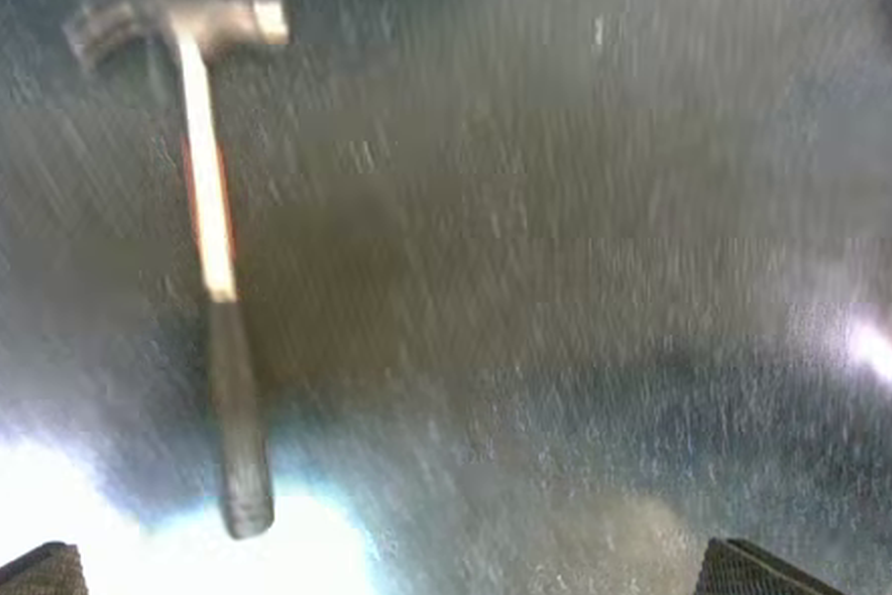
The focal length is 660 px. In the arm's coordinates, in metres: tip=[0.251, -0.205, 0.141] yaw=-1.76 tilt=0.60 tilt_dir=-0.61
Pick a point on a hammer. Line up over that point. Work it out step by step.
Hammer: pixel (202, 23)
Spot straight below the gripper: (292, 451)
Error right in the image ~ -0.035 m
Error up in the image ~ 0.138 m
Image right, in the arm's axes = (cos(yaw), sin(yaw)) = (cos(-1.76), sin(-1.76)) = (-0.188, -0.982)
Image up, in the arm's axes = (-sin(yaw), cos(yaw)) = (0.982, -0.188)
Move = error right * image right + error up * image up = -0.035 * (-0.188, -0.982) + 0.138 * (0.982, -0.188) = (0.142, 0.008) m
Target = tip + move = (0.251, -0.205) + (0.142, 0.008) = (0.393, -0.197) m
Distance to move = sqrt(0.142**2 + 0.008**2) = 0.142 m
Lined up before the move (within 0.02 m)? 0.142 >= 0.02, so no
